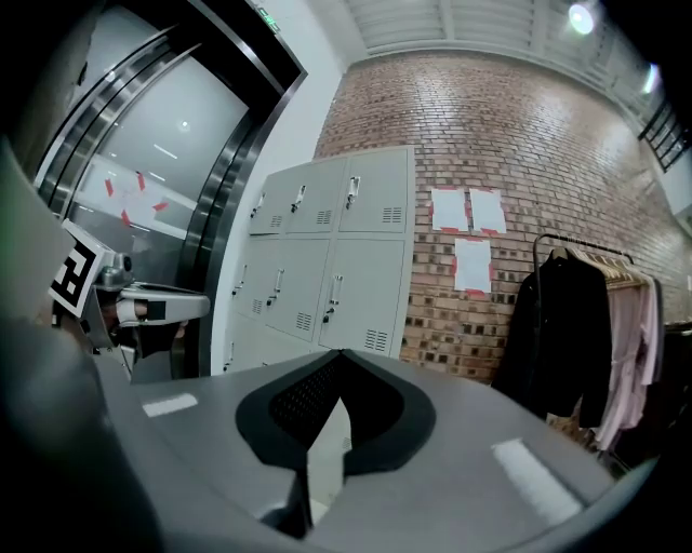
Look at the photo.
the spot at (409, 352) depth from viewpoint: 802 mm
measured distance the lockers at (325, 260) to the spot at (409, 352): 665 mm
the lockers at (325, 260) observed depth: 639 mm
line length the spot at (267, 198) to the spot at (238, 225): 236 mm
